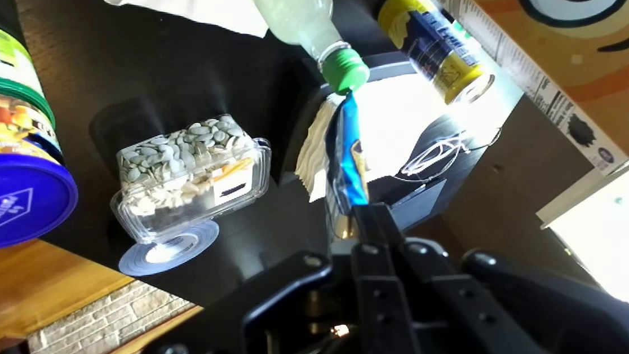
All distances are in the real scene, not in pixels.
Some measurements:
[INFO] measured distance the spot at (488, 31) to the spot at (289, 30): 17 cm
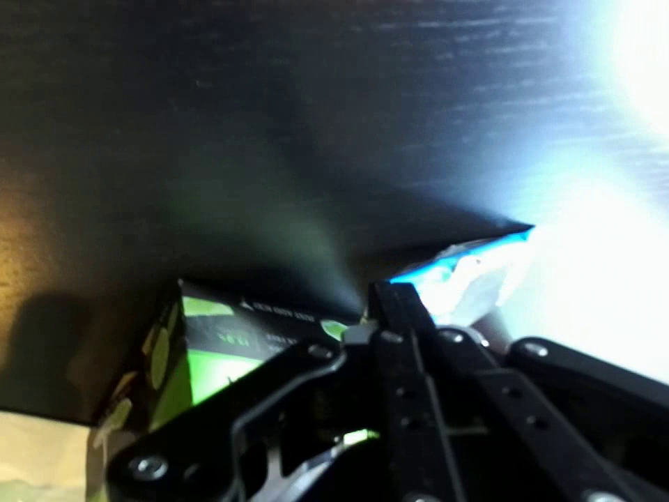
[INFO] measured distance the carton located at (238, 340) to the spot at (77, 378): 9 cm
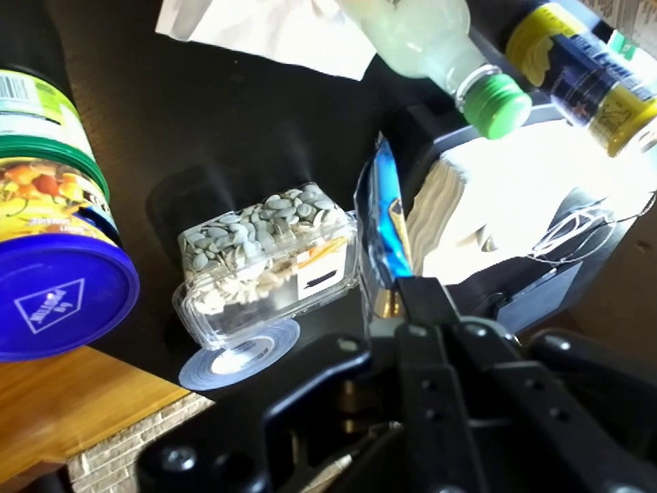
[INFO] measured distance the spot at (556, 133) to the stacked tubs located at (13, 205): 51 cm
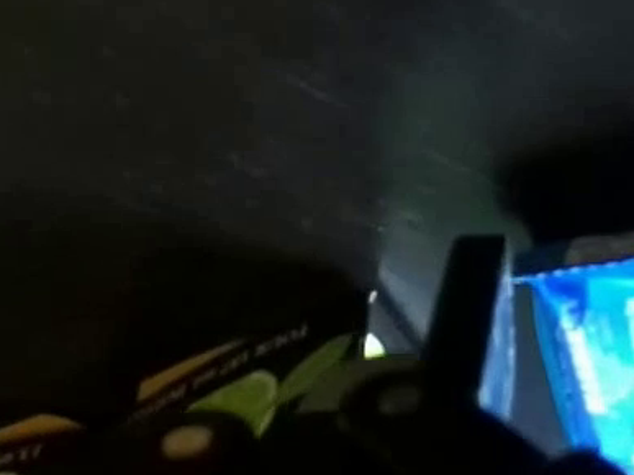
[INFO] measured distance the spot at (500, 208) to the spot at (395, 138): 2 cm
